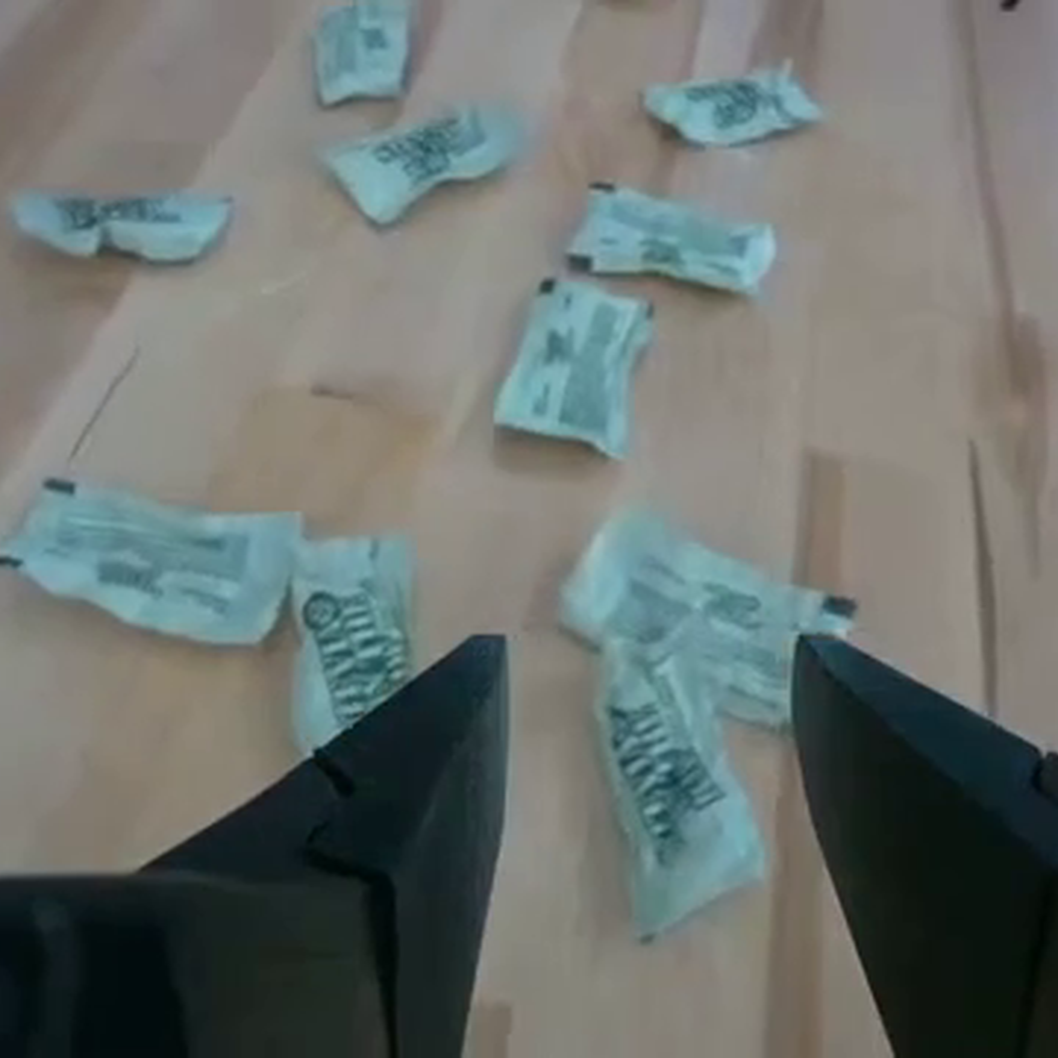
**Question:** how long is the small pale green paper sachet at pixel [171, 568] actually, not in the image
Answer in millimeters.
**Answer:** 58 mm

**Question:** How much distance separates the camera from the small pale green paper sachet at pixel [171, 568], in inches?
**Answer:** 8 in

